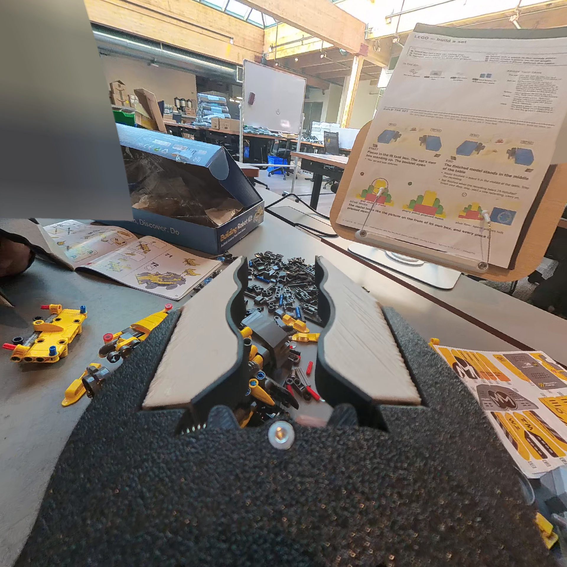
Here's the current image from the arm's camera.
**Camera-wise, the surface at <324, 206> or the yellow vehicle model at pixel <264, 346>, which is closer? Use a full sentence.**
In the depth comparison of the surface at <324, 206> and the yellow vehicle model at pixel <264, 346>, the closer one is the yellow vehicle model at pixel <264, 346>.

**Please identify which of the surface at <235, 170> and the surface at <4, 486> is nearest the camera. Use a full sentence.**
Looking at the surface at <235, 170> and the surface at <4, 486>, what sits nearer the lens is the surface at <4, 486>.

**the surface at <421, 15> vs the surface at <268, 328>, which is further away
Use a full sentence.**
Checking the surface at <421, 15> against the surface at <268, 328>, the farther from the camera turns out to be the surface at <421, 15>.

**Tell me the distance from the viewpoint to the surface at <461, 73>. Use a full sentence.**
The camera's distance to the surface at <461, 73> comes out to 43.2 centimetres.

